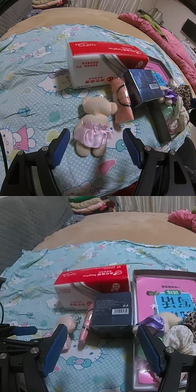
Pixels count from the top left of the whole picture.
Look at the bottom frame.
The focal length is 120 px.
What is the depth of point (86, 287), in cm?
25.7
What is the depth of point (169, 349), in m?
0.072
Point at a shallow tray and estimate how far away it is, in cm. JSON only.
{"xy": [169, 272], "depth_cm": 32.1}
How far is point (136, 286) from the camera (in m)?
0.322
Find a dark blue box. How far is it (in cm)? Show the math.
Location: (112, 313)
Opposite edges: (91, 316), (132, 315)
Apparent size = √((132 − 91)² + (316 − 315)²) = 41 px
Actual size ≈ 7.2 cm
Distance = focal length × actual size / apparent size = 120 × 7.2 / 41 = 21.1 cm
